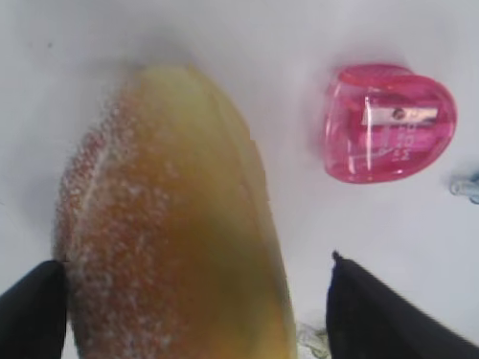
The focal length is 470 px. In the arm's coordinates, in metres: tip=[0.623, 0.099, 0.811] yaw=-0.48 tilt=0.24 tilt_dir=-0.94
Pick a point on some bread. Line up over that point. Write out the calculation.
Bread: pixel (174, 254)
Going straight down, the gripper lands at: (198, 293)
Error right in the picture ≈ -0.008 m
Error up in the picture ≈ 0.022 m
Picture right, in the arm's axes = (cos(yaw), sin(yaw)) = (cos(-0.48), sin(-0.48)) = (0.887, -0.462)
Picture up, in the arm's axes = (-sin(yaw), cos(yaw)) = (0.462, 0.887)
Move = error right * picture right + error up * picture up = -0.008 * (0.887, -0.462) + 0.022 * (0.462, 0.887) = (0.003, 0.023) m
New position = tip + move = (0.623, 0.099) + (0.003, 0.023) = (0.626, 0.122) m
Distance to move = sqrt(0.003^2 + 0.023^2) = 0.023 m
Already lined up (within 0.02 m)? 0.023 >= 0.02, so no
